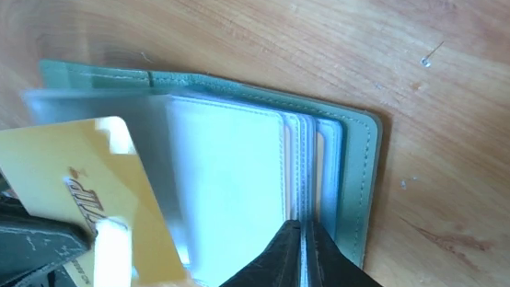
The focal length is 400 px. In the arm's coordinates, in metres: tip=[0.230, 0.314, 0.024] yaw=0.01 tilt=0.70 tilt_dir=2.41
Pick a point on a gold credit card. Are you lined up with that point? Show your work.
Gold credit card: at (69, 164)
Going straight down, the gripper lands at: (312, 214)
Gap right in the image ≈ -0.081 m
Gap up in the image ≈ 0.022 m
Image right, in the arm's axes = (cos(yaw), sin(yaw)) = (cos(0.01), sin(0.01)) = (1.000, 0.010)
Image up, in the arm's axes = (-sin(yaw), cos(yaw)) = (-0.010, 1.000)
Move = gap right × image right + gap up × image up = -0.081 × (1.000, 0.010) + 0.022 × (-0.010, 1.000) = (-0.081, 0.021) m
New position = tip + move = (0.230, 0.314) + (-0.081, 0.021) = (0.149, 0.335) m
Distance to move = √((-0.081)² + 0.021²) = 0.084 m
Lined up (within 0.02 m)? 0.084 ≥ 0.02, so no
